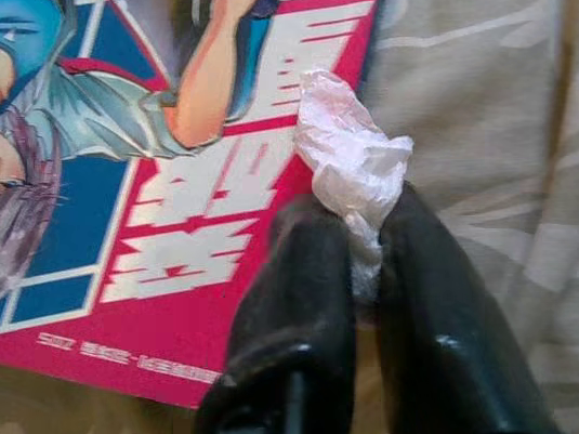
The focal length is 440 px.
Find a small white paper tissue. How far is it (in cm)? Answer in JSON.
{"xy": [359, 165], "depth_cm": 9.4}
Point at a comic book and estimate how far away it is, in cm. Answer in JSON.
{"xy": [153, 65], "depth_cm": 11.1}
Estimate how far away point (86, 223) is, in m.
0.11
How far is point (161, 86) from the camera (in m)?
0.11
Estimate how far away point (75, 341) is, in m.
0.11
